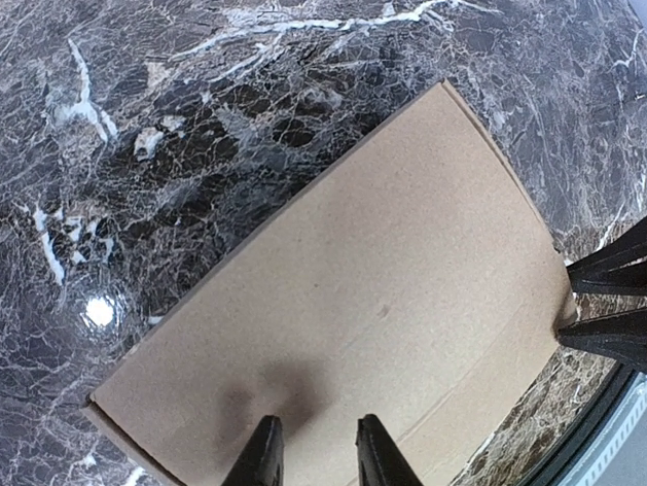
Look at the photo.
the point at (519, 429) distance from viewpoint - 201 mm
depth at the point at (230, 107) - 156 mm
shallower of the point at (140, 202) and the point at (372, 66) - the point at (140, 202)
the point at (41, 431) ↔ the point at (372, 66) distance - 269 mm
